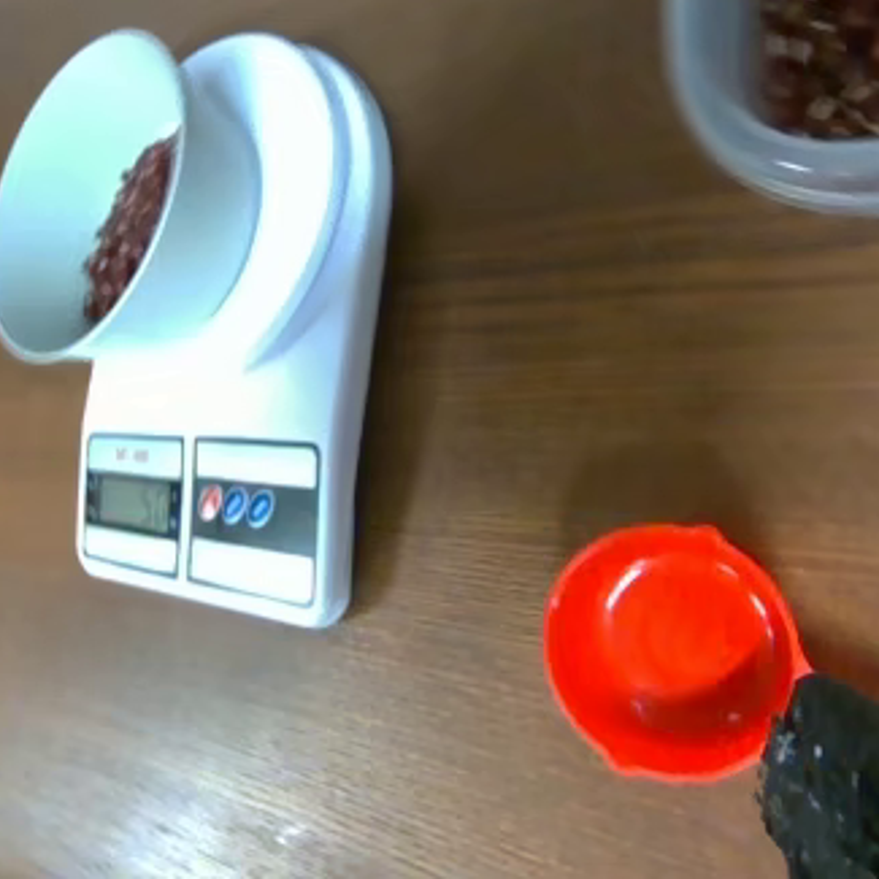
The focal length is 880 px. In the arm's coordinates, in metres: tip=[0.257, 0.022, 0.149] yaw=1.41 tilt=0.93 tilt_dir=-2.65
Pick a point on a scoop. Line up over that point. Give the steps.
Scoop: pixel (674, 647)
Spot straight below the gripper: (765, 668)
Offset right in the picture ~ -0.021 m
Offset up in the picture ~ 0.005 m
Picture right, in the arm's axes = (cos(yaw), sin(yaw)) = (cos(1.41), sin(1.41)) = (0.160, 0.987)
Picture up, in the arm's axes = (-sin(yaw), cos(yaw)) = (-0.987, 0.160)
Move = offset right * picture right + offset up * picture up = -0.021 * (0.160, 0.987) + 0.005 * (-0.987, 0.160) = (-0.008, -0.020) m
New position = tip + move = (0.257, 0.022) + (-0.008, -0.020) = (0.249, 0.002) m
Length of the move = sqrt((-0.008)**2 + (-0.020)**2) = 0.022 m
Lined up to begin with (within 0.02 m)? 0.022 >= 0.02, so no
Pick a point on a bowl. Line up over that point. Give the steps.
Bowl: pixel (120, 104)
Spot straight below the gripper: (765, 668)
Offset right in the picture ~ -0.202 m
Offset up in the picture ~ 0.205 m
Picture right, in the arm's axes = (cos(yaw), sin(yaw)) = (cos(1.41), sin(1.41)) = (0.160, 0.987)
Picture up, in the arm's axes = (-sin(yaw), cos(yaw)) = (-0.987, 0.160)
Move = offset right * picture right + offset up * picture up = -0.202 * (0.160, 0.987) + 0.205 * (-0.987, 0.160) = (-0.235, -0.167) m
New position = tip + move = (0.257, 0.022) + (-0.235, -0.167) = (0.022, -0.145) m
Length of the move = sqrt((-0.235)**2 + (-0.167)**2) = 0.288 m
Lined up to begin with (within 0.02 m)? 0.288 >= 0.02, so no
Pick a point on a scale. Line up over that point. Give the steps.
Scale: pixel (223, 417)
Spot straight below the gripper: (765, 668)
Offset right in the picture ~ -0.182 m
Offset up in the picture ~ 0.085 m
Picture right, in the arm's axes = (cos(yaw), sin(yaw)) = (cos(1.41), sin(1.41)) = (0.160, 0.987)
Picture up, in the arm's axes = (-sin(yaw), cos(yaw)) = (-0.987, 0.160)
Move = offset right * picture right + offset up * picture up = -0.182 * (0.160, 0.987) + 0.085 * (-0.987, 0.160) = (-0.113, -0.166) m
New position = tip + move = (0.257, 0.022) + (-0.113, -0.166) = (0.144, -0.144) m
Length of the move = sqrt((-0.113)**2 + (-0.166)**2) = 0.201 m
Lined up to begin with (within 0.02 m)? 0.201 >= 0.02, so no
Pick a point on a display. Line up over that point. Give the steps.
Display: pixel (133, 499)
Spot straight below the gripper: (765, 668)
Offset right in the picture ~ -0.241 m
Offset up in the picture ~ 0.059 m
Picture right, in the arm's axes = (cos(yaw), sin(yaw)) = (cos(1.41), sin(1.41)) = (0.160, 0.987)
Picture up, in the arm's axes = (-sin(yaw), cos(yaw)) = (-0.987, 0.160)
Move = offset right * picture right + offset up * picture up = -0.241 * (0.160, 0.987) + 0.059 * (-0.987, 0.160) = (-0.097, -0.228) m
New position = tip + move = (0.257, 0.022) + (-0.097, -0.228) = (0.160, -0.206) m
Length of the move = sqrt((-0.097)**2 + (-0.228)**2) = 0.248 m
Lined up to begin with (within 0.02 m)? 0.248 >= 0.02, so no
